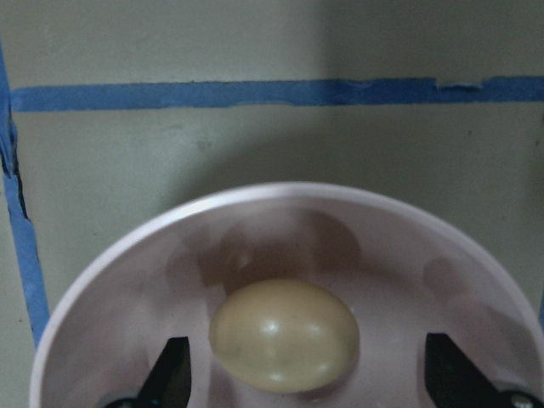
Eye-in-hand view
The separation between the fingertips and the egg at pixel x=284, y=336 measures 2.4 cm.
